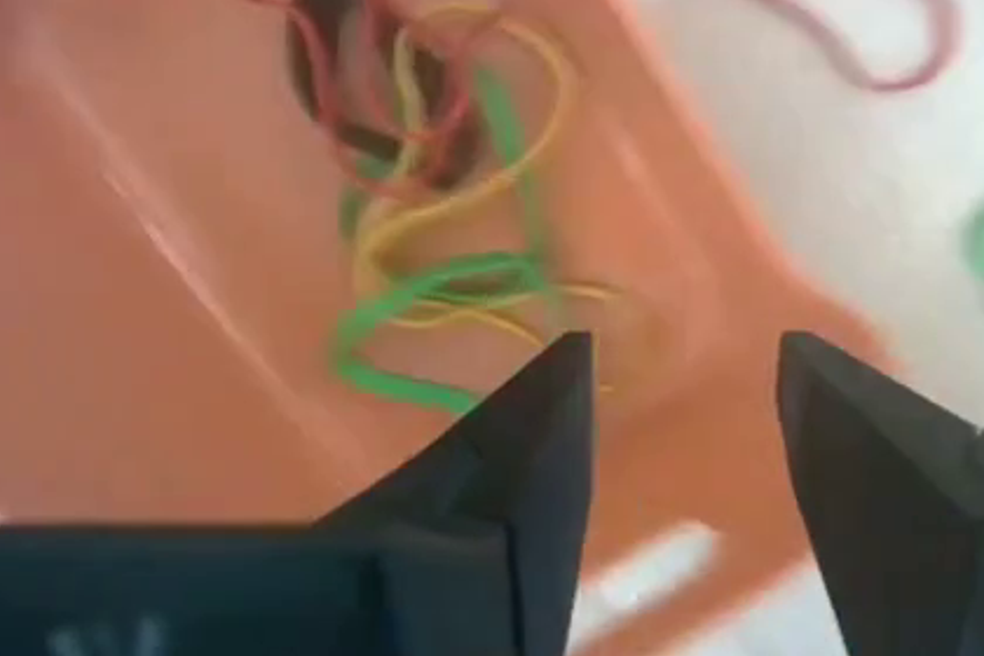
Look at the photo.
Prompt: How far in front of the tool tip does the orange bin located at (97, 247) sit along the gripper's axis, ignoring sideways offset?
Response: Roughly 0.071 meters ahead of the tips.

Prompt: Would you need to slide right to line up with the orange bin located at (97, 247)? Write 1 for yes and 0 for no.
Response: 0

